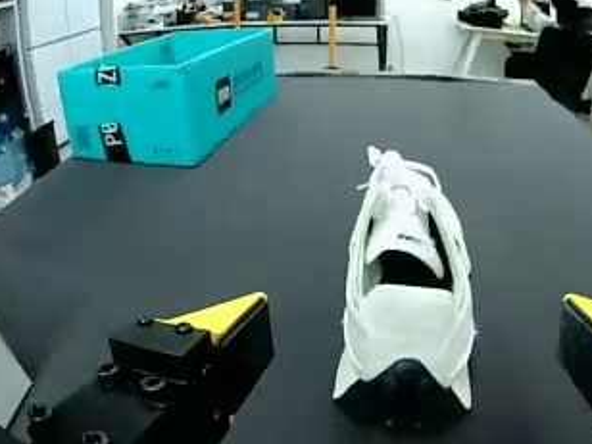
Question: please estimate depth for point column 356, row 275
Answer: Around 25.8 cm

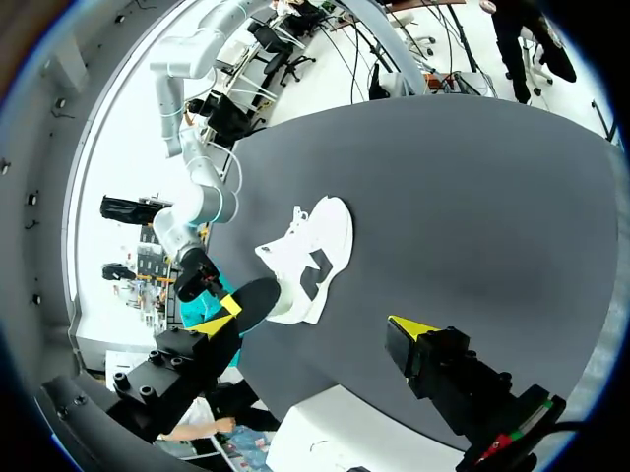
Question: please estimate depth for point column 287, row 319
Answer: Around 40.8 cm

